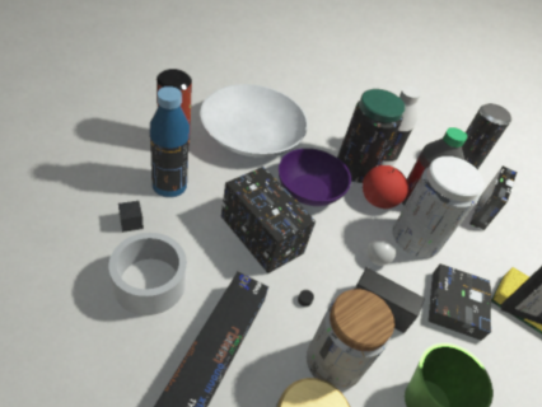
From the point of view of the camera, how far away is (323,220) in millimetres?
736

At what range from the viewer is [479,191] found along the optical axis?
2.037 feet

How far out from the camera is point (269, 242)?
24.22 inches

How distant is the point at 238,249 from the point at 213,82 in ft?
1.335

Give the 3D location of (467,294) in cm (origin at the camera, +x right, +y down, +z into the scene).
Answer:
(26.9, 12.5, 65.3)

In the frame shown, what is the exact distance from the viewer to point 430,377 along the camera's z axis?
1.900 ft

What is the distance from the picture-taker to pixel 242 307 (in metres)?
0.572

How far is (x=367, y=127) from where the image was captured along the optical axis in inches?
28.20

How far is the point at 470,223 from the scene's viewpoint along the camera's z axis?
30.68 inches

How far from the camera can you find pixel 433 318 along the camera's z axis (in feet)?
2.088

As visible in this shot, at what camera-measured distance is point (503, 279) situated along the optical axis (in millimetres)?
701

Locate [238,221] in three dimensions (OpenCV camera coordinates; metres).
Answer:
(-0.046, 0.026, 0.665)

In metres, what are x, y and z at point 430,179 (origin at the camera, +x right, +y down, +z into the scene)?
(0.212, -0.031, 0.633)
